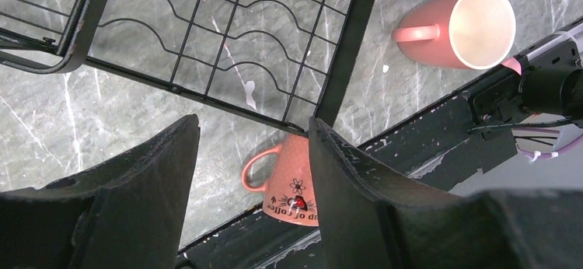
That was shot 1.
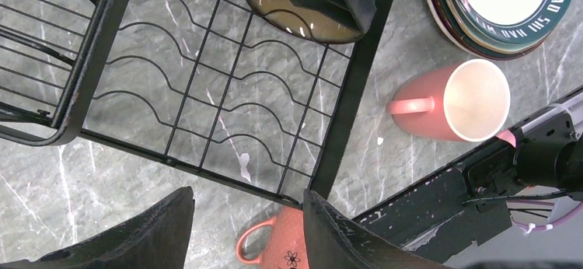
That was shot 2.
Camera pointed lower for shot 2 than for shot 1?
No
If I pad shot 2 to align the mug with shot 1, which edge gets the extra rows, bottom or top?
Bottom
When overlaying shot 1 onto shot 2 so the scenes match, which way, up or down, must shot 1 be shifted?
Down
